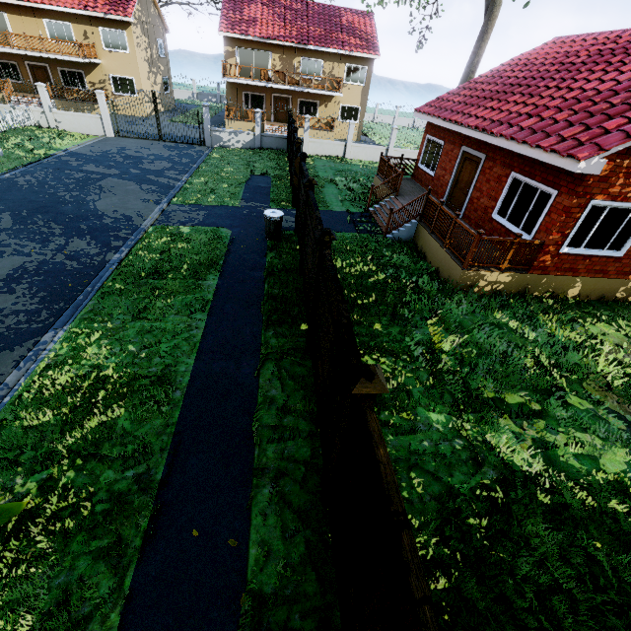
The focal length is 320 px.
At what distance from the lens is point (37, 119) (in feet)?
66.3

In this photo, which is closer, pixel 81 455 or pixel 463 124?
pixel 81 455

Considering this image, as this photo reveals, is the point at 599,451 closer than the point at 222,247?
Yes

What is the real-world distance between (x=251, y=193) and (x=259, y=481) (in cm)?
1297

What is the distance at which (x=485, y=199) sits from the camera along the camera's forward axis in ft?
35.4

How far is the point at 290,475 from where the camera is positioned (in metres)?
4.57

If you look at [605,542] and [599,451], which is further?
[599,451]

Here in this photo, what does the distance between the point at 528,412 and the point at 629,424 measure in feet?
6.45

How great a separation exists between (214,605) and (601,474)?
578cm

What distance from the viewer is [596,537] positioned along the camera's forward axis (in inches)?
165

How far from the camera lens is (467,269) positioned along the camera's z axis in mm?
8656

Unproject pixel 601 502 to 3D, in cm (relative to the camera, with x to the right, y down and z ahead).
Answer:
(412, 269, 454)

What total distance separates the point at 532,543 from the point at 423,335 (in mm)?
4143

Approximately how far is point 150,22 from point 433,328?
39.1 m

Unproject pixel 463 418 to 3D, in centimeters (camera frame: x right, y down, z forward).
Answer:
(263, 183, 560)

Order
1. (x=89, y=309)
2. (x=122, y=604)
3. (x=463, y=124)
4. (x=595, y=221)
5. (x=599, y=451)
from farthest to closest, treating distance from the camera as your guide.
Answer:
(x=463, y=124) → (x=595, y=221) → (x=89, y=309) → (x=599, y=451) → (x=122, y=604)

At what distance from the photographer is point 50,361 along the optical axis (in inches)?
232

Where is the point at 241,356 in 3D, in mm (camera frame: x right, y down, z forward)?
(-1499, 824, 6352)

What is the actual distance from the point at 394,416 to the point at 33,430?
18.8 ft

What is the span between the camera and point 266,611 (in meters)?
3.41

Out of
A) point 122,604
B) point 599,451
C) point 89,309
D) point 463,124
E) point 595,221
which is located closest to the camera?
point 122,604

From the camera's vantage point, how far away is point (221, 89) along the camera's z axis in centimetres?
6869

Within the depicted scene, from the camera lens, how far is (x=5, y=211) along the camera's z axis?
10.6 m
